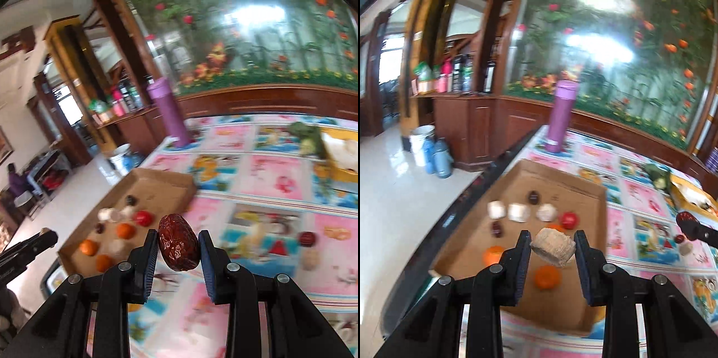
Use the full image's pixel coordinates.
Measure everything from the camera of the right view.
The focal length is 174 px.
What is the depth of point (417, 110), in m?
1.296
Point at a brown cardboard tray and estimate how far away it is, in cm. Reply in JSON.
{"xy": [583, 202], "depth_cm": 36.5}
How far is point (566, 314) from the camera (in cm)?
18.2
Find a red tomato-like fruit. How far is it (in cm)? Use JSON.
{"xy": [569, 220], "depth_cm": 28.7}
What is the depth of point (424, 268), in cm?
17.9
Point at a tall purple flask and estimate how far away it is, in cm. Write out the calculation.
Position in the image: (561, 116)
Edges: (550, 114), (570, 118)
Apparent size = √((570 − 550)² + (118 − 114)²) = 20 px
Physical size ≈ 5.8 cm
Depth = focal length × physical size / apparent size = 174 × 5.8 / 20 = 50.5 cm
